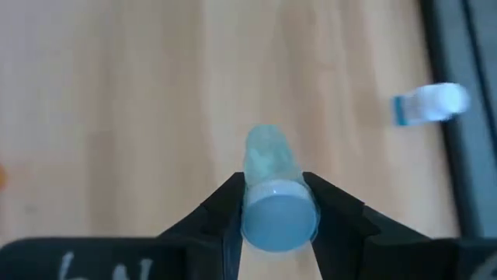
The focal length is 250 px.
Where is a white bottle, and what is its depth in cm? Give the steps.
Position in the image: (436, 101)
Edges: (428, 84), (434, 121)
Size in pixels = √((434 - 428)² + (121 - 84)²) = 37 px
Physical size ≈ 4.9 cm
Distance from the camera = focal length × physical size / size in pixels = 250 × 4.9 / 37 = 33.1 cm
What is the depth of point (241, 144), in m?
0.306
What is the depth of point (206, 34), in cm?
31.3
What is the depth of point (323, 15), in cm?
39.3
